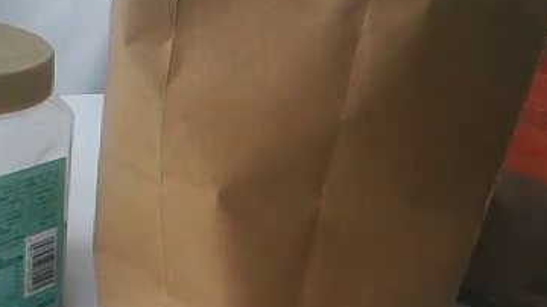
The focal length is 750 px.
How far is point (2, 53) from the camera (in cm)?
35.8
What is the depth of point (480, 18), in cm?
26.8
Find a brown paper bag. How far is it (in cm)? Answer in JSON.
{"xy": [328, 31], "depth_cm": 27.0}
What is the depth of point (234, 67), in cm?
28.1
